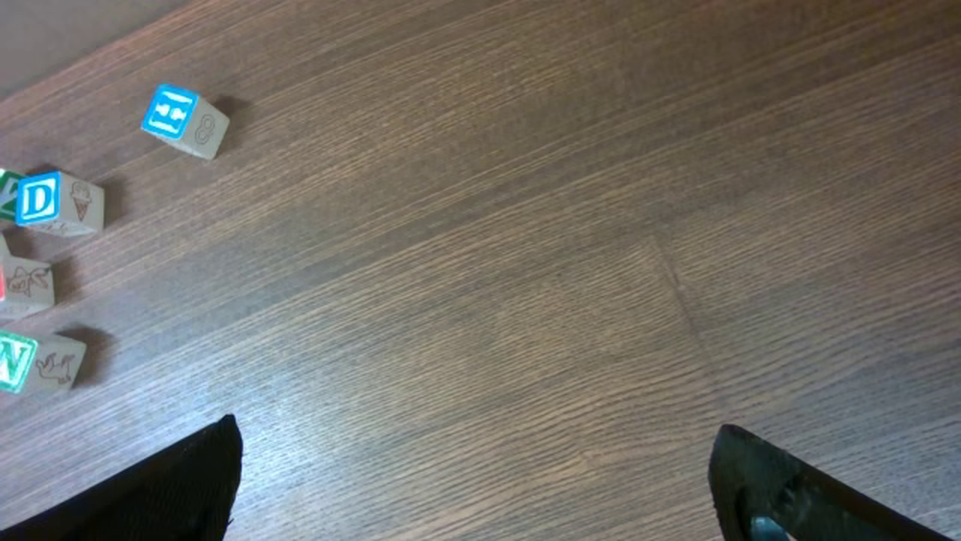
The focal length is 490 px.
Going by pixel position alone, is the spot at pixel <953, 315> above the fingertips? Yes.
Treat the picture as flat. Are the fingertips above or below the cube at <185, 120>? In the picture, the fingertips are below the cube at <185, 120>.
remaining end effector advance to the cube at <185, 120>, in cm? Roughly 22.3 cm.
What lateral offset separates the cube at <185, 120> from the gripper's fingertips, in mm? Roughly 173 mm left.
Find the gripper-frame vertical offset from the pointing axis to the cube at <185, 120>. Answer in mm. Shift 32 mm up.
